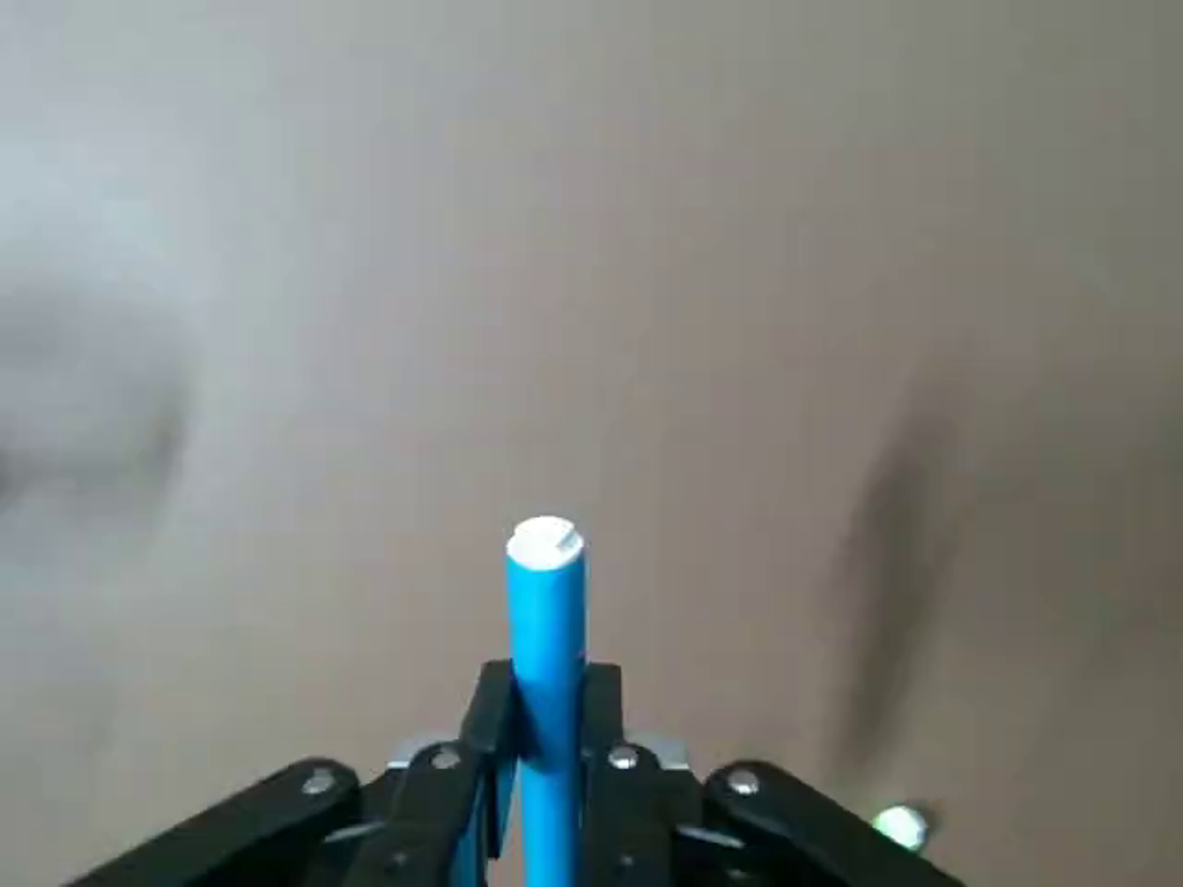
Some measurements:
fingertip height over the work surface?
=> The fingertips are 103 millimetres off the work surface.
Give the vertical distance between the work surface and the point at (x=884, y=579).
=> The point at (x=884, y=579) is 0 millimetres above the work surface.
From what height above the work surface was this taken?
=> The lens's height over the work surface is 242 millimetres.
